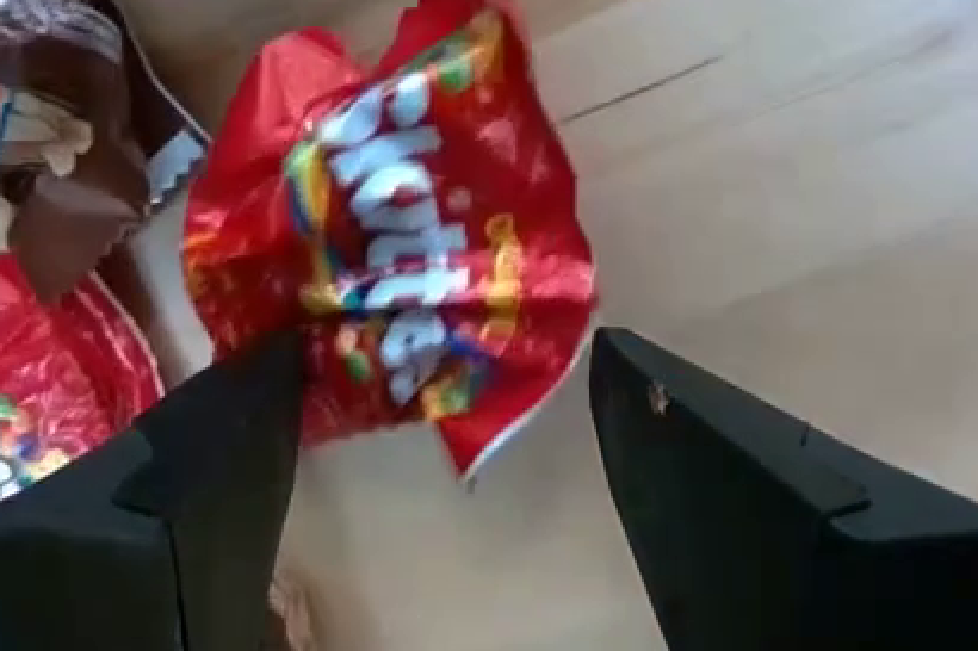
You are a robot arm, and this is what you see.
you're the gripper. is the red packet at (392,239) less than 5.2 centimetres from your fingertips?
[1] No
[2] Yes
2
